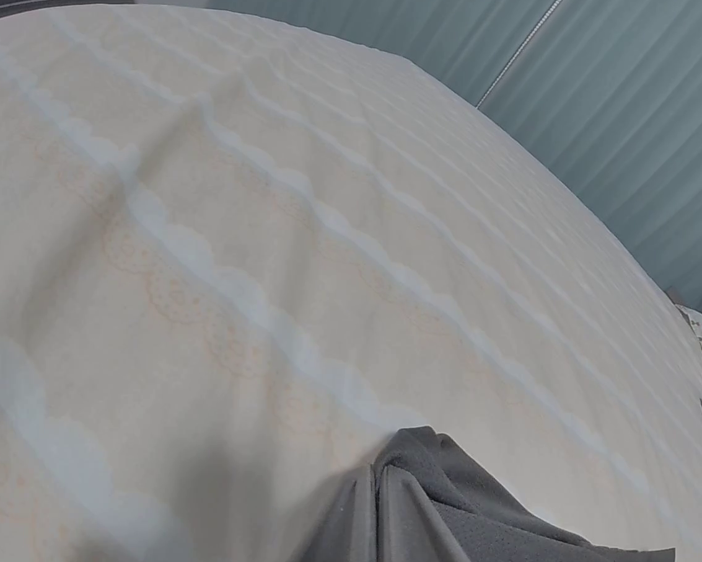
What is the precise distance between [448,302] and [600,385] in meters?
0.164

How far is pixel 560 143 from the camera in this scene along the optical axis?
116.4 centimetres

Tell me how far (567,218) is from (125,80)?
691 millimetres

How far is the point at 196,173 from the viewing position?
0.150m

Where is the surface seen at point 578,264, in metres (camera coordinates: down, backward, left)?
(-0.028, -0.376, -0.307)

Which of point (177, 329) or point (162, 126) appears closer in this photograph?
point (177, 329)

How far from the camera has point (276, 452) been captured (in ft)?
0.289

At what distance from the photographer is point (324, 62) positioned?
0.421 metres

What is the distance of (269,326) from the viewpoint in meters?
0.115

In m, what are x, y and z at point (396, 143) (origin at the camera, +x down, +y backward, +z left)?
(-0.137, -0.306, -0.044)

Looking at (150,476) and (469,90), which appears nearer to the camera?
(150,476)

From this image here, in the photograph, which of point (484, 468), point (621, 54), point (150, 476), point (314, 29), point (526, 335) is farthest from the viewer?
point (314, 29)

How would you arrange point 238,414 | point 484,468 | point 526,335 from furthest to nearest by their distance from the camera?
1. point 526,335
2. point 484,468
3. point 238,414

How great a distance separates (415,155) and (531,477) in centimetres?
28.8

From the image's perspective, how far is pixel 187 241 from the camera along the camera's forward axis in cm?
12.2

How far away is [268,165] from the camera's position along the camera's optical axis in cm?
18.0

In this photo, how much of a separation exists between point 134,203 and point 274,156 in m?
0.092

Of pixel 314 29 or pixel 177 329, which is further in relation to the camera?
pixel 314 29

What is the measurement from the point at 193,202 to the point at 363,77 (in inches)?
17.10

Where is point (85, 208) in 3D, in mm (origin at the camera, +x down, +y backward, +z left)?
(-31, -107, 106)

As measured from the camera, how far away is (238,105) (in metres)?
0.214

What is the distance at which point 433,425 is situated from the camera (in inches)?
4.68

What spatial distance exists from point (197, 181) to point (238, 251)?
48 mm
